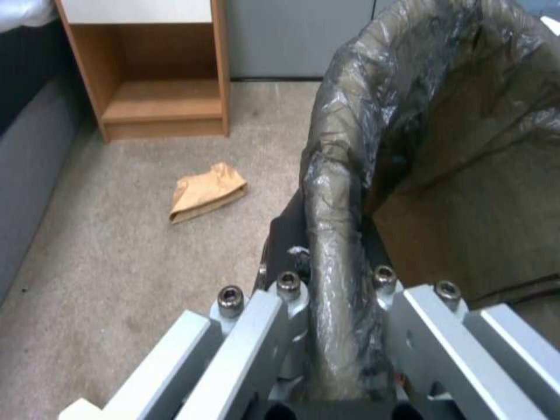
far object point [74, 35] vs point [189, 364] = Point [74, 35]
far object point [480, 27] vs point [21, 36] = Point [21, 36]
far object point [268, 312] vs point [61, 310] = Point [61, 310]
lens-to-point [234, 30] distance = 103.8 centimeters
